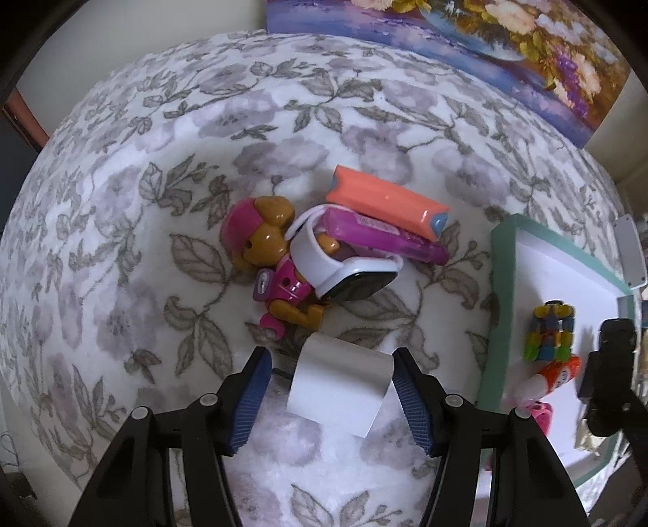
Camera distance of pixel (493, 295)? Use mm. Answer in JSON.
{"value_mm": 143}
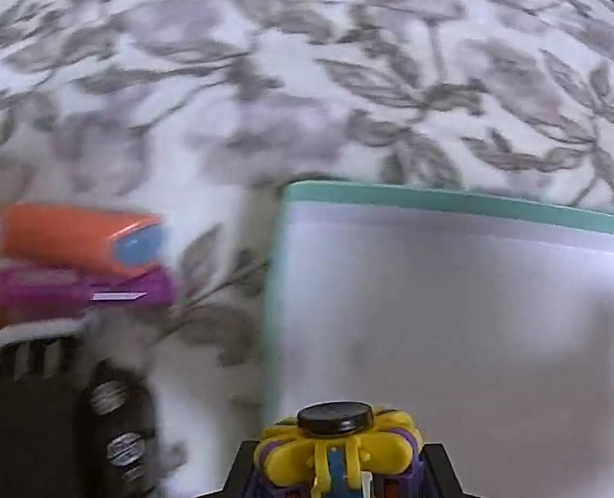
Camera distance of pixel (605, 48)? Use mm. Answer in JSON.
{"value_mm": 307}
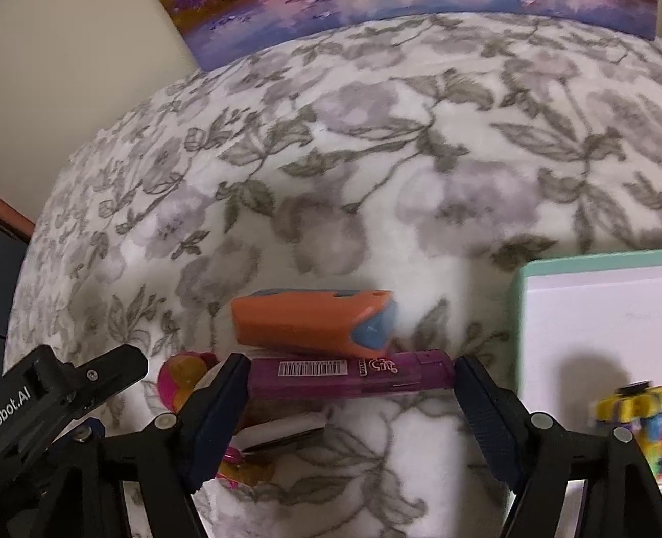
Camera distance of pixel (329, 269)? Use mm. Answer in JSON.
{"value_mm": 164}
